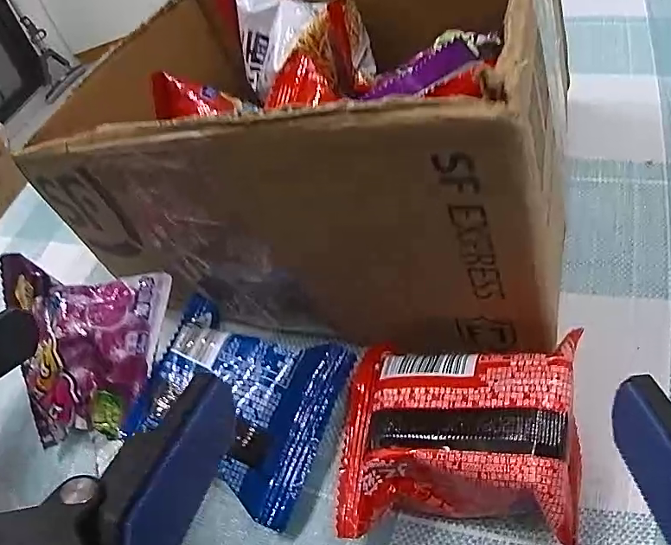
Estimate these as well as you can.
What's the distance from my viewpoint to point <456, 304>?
166 mm
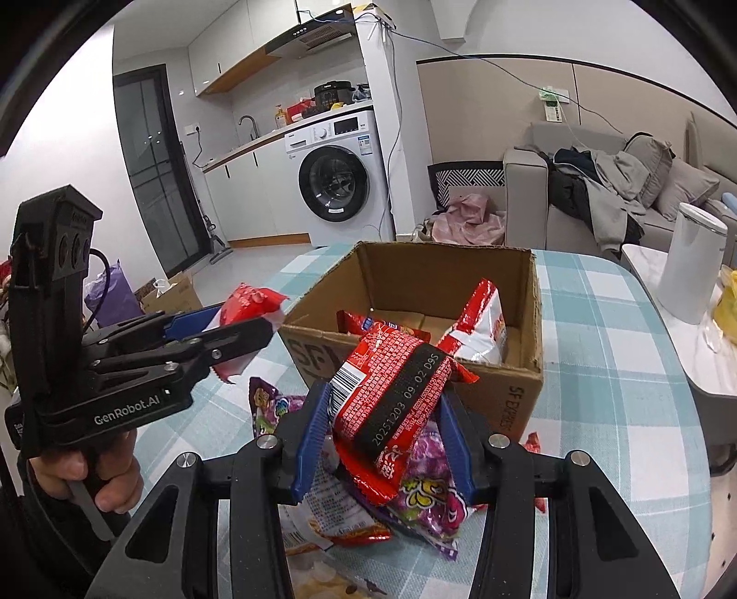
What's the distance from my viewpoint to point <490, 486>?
62 mm
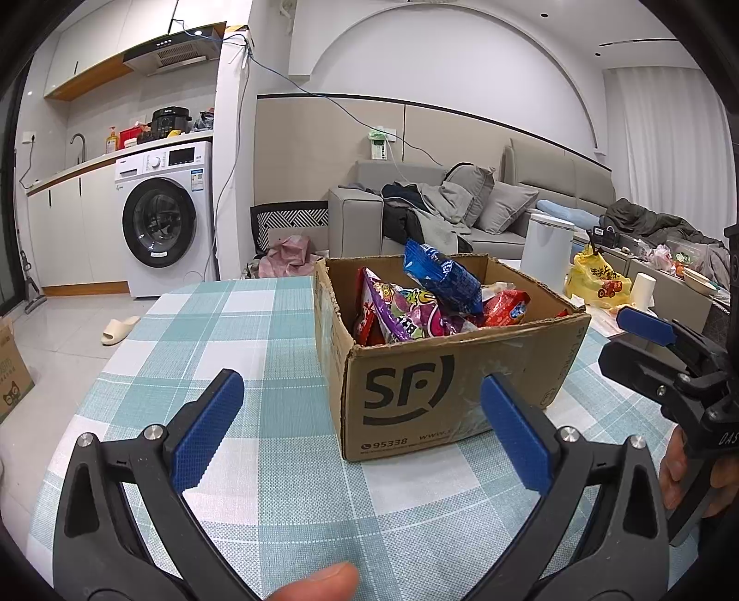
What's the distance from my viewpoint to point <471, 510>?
166 mm
